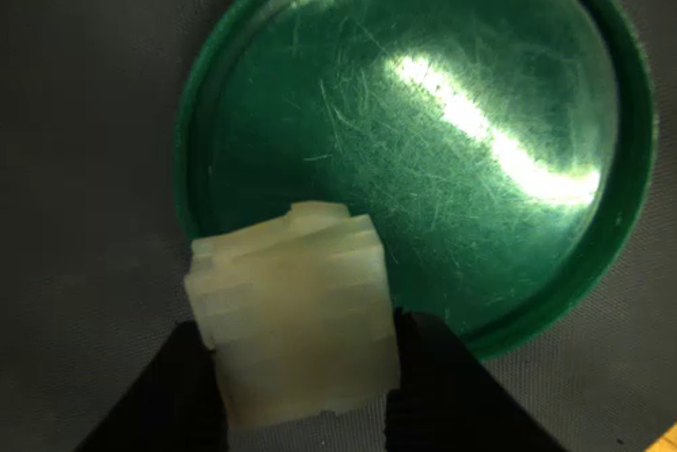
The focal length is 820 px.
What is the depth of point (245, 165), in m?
0.156
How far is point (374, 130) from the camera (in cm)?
15.3
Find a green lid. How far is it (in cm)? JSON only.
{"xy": [443, 82], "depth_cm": 15.0}
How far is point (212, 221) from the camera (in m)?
0.160
